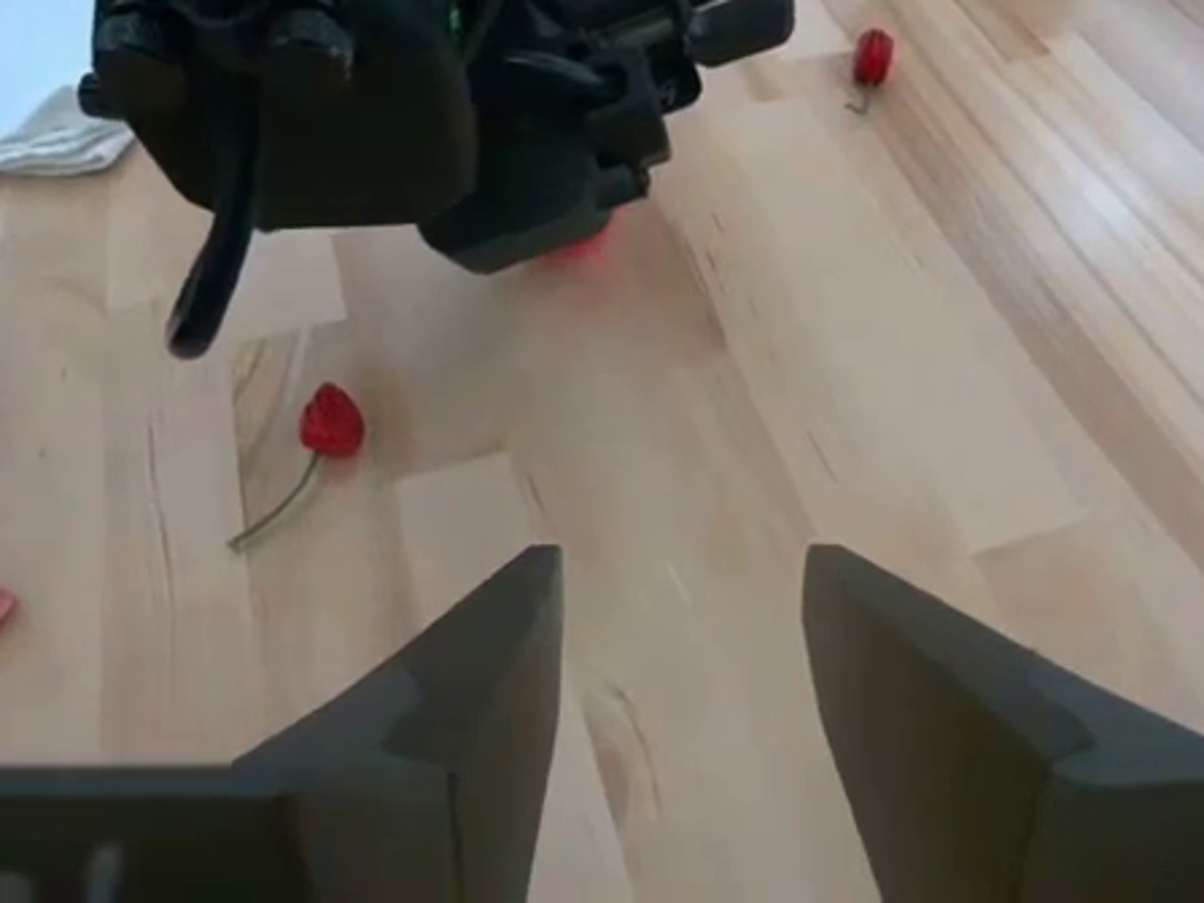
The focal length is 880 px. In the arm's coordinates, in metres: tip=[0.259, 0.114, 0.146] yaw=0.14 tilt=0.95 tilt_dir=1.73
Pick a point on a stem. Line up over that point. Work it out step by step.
Stem: at (311, 470)
Spot straight below the gripper: (667, 814)
Offset right in the image ~ -0.123 m
Offset up in the image ~ 0.112 m
Image right, in the arm's axes = (cos(yaw), sin(yaw)) = (cos(0.14), sin(0.14)) = (0.990, 0.140)
Image up, in the arm's axes = (-sin(yaw), cos(yaw)) = (-0.140, 0.990)
Move = offset right * image right + offset up * image up = -0.123 * (0.990, 0.140) + 0.112 * (-0.140, 0.990) = (-0.137, 0.094) m
Target = tip + move = (0.259, 0.114) + (-0.137, 0.094) = (0.122, 0.208) m
Distance to move = sqrt((-0.137)**2 + 0.094**2) = 0.166 m
Lined up before the move (within 0.02 m)? 0.166 >= 0.02, so no
